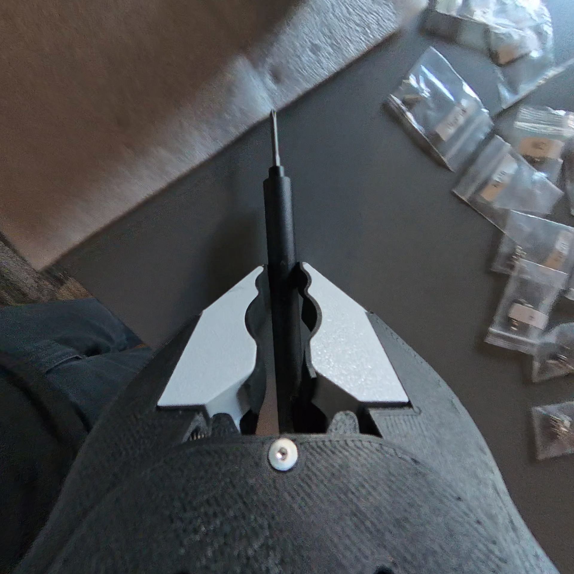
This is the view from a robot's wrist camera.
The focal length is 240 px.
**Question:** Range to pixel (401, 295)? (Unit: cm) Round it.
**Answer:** about 16 cm

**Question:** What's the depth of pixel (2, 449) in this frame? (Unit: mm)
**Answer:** about 166 mm

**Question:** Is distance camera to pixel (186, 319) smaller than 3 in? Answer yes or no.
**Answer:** no

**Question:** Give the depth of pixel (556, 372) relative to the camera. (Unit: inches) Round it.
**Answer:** about 7 in

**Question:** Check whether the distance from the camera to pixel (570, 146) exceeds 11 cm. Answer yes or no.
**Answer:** yes

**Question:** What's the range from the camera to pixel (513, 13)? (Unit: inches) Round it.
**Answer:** about 6 in

